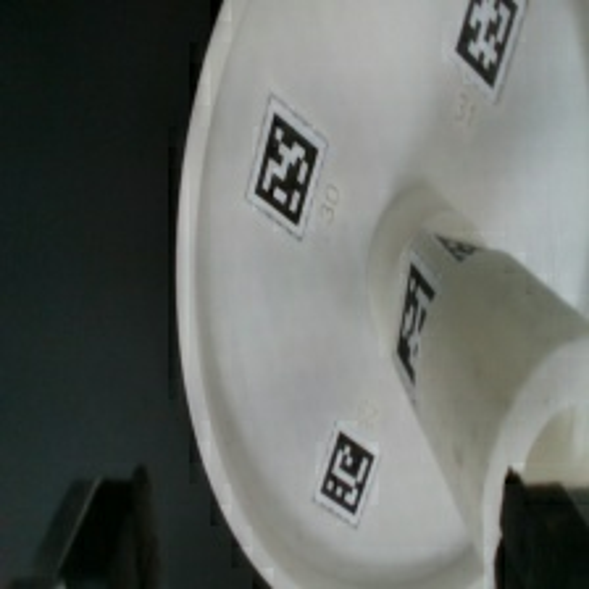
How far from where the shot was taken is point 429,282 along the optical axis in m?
0.135

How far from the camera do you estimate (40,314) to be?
170mm

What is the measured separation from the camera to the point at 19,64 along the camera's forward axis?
5.98 inches

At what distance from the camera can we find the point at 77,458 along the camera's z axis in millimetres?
184

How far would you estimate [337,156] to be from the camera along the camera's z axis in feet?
0.563

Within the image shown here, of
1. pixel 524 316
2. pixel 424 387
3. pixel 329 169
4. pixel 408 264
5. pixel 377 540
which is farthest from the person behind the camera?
pixel 377 540

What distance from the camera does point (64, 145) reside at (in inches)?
6.28

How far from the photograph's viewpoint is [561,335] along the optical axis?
0.097 metres

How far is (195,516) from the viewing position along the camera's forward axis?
19.8 centimetres

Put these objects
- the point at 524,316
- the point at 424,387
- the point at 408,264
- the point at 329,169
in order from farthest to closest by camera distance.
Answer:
the point at 329,169 → the point at 408,264 → the point at 424,387 → the point at 524,316

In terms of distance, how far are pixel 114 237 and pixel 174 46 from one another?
5.0 centimetres

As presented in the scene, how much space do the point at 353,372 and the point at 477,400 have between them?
0.294ft

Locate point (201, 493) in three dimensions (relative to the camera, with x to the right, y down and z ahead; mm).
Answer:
(-46, 54, 196)

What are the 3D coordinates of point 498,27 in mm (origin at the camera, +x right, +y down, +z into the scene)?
(82, -61, 172)

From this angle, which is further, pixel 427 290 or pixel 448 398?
pixel 427 290

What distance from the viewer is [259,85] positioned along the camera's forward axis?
161 millimetres

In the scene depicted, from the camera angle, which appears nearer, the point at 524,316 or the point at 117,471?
the point at 524,316

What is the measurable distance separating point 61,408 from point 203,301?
0.069 m

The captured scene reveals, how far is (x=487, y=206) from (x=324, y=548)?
0.118 m

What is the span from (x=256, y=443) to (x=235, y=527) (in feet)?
0.072

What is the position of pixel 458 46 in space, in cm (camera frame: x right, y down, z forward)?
(6.6, -5.6, 17.1)

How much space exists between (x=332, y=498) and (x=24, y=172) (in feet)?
0.499

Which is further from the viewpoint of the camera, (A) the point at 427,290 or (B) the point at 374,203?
(B) the point at 374,203
